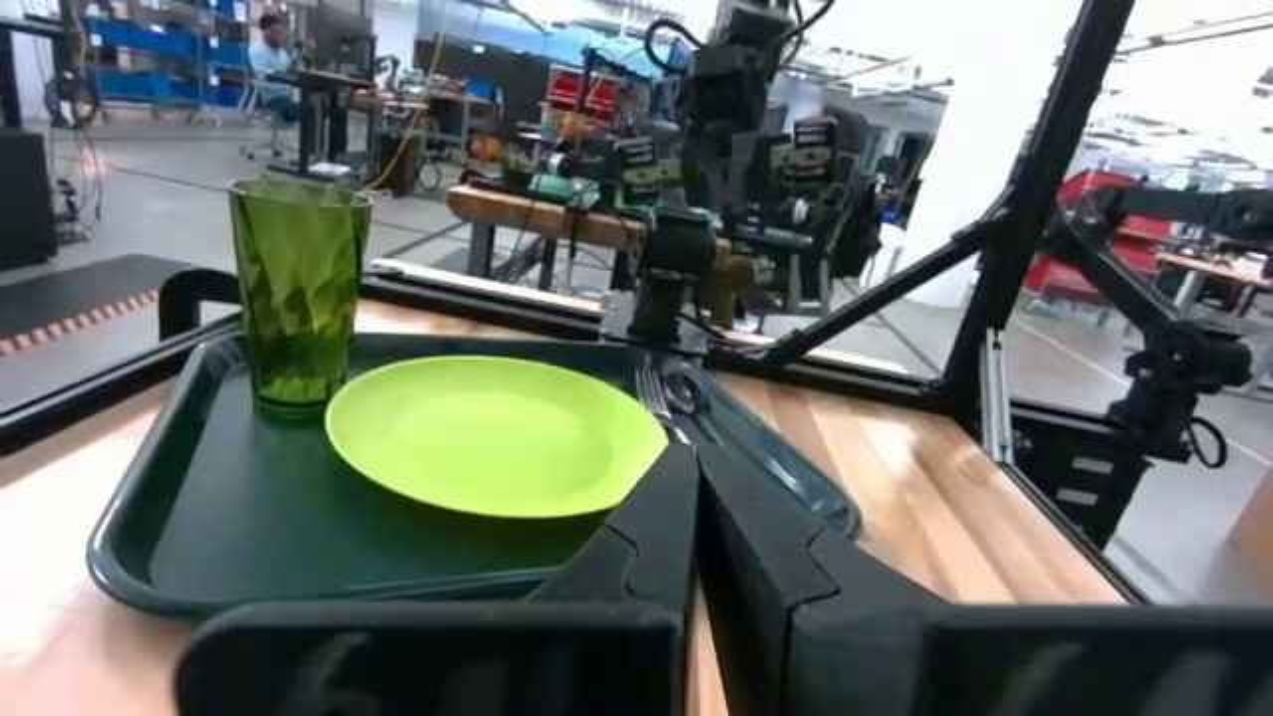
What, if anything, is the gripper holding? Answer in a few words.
Nothing, its jaws are empty.
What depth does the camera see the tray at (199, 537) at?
Around 335 millimeters.
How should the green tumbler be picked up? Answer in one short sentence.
Grip it gently around its sides and keep it upright.
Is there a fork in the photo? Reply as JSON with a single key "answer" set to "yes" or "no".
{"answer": "yes"}
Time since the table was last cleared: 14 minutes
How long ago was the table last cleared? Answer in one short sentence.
The table was last cleared 14 minutes ago.
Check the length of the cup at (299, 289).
Roughly 177 millimeters at its longest.
